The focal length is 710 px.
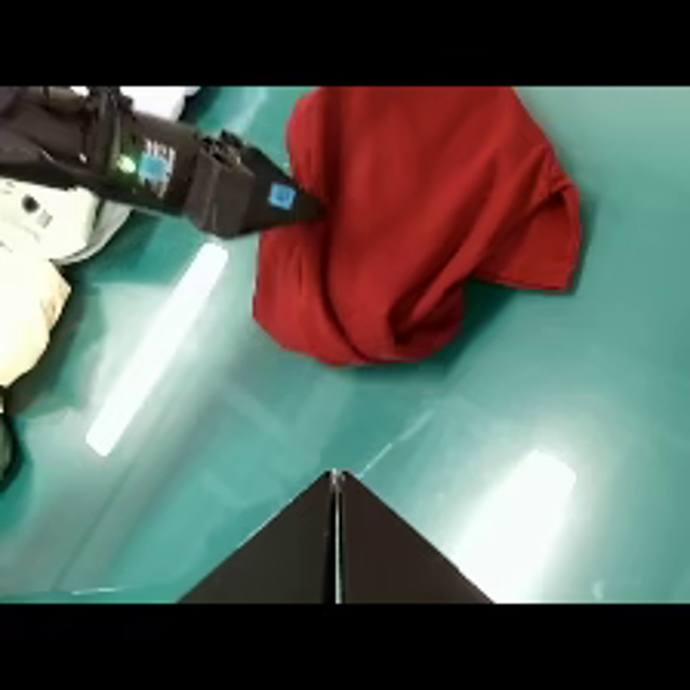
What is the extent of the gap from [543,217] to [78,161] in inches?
11.51

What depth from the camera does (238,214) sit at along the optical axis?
40.8 centimetres

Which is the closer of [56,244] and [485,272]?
[485,272]

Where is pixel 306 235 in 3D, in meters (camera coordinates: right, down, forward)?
(0.005, -0.097, 0.461)

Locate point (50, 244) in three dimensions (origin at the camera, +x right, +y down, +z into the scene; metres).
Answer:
(-0.253, -0.141, 0.719)

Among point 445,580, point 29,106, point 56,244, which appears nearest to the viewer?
point 445,580

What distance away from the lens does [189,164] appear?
411 millimetres

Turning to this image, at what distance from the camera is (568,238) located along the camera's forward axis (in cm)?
45.6

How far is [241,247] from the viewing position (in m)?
0.655

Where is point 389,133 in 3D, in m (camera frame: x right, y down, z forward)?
(0.058, -0.159, 0.451)

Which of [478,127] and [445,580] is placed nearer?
[445,580]

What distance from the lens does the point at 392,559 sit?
0.118 m

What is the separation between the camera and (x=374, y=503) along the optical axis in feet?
0.474

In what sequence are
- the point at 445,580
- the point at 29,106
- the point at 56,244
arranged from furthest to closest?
the point at 56,244, the point at 29,106, the point at 445,580

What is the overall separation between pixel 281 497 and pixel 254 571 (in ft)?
1.442

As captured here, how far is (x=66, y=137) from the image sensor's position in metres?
0.392

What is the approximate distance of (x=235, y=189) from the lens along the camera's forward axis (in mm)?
403

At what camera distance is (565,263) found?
45.7 cm

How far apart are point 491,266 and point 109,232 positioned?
1.412 ft

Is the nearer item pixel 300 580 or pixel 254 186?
pixel 300 580

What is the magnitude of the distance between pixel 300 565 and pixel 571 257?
397 mm

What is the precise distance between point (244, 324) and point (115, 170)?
0.784 feet
